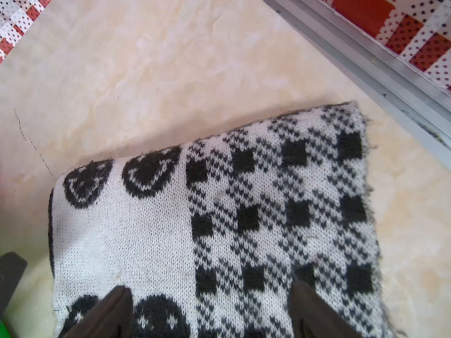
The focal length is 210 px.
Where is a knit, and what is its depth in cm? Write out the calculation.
Position in the image: (200, 223)
Edges: (54, 280), (375, 232)
Size in the image = sqrt((375 - 54)^2 + (280 - 232)^2) = 325 px
Physical size ≈ 30.9 cm
Distance = focal length * physical size / size in the image = 210 * 30.9 / 325 = 20.0 cm
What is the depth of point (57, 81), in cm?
32.7
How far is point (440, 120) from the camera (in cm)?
22.0
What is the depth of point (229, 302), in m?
0.17
